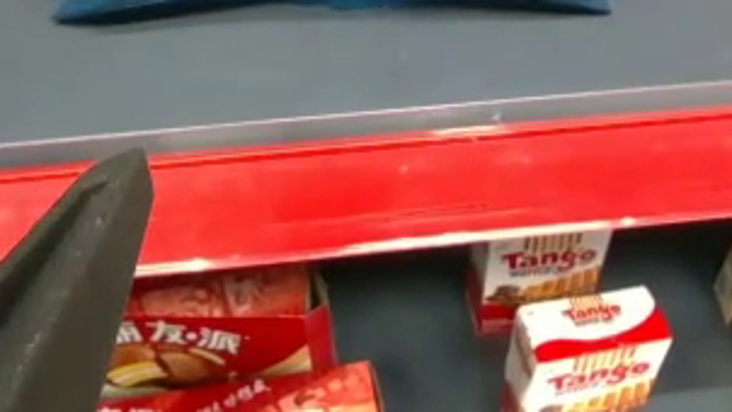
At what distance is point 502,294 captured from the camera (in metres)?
0.650

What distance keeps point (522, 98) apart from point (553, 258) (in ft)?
1.243

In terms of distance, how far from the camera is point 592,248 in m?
0.620

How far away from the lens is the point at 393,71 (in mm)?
278

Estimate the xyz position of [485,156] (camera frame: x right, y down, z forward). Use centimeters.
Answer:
(4.1, -1.7, 26.3)

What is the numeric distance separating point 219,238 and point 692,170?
0.539 ft

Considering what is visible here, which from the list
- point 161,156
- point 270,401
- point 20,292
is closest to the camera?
point 20,292

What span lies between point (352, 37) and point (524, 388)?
346 millimetres

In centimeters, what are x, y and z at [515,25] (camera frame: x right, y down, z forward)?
(5.7, -6.8, 29.4)

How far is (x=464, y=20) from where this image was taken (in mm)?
298

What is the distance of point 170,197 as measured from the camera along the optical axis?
262 millimetres

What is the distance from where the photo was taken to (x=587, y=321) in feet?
1.768

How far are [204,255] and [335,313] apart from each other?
43.5 cm

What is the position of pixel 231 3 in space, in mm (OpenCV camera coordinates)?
(-51, -79, 309)

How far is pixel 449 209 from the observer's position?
26.9 centimetres

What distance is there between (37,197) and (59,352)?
0.184 m

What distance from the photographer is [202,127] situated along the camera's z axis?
262mm

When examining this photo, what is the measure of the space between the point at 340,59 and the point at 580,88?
8.5 centimetres

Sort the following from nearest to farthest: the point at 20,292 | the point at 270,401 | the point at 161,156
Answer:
the point at 20,292
the point at 161,156
the point at 270,401

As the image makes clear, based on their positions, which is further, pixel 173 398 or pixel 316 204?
pixel 173 398

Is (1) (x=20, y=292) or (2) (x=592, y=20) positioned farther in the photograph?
(2) (x=592, y=20)

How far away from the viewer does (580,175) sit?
0.268 m

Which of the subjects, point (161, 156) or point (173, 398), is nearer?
point (161, 156)
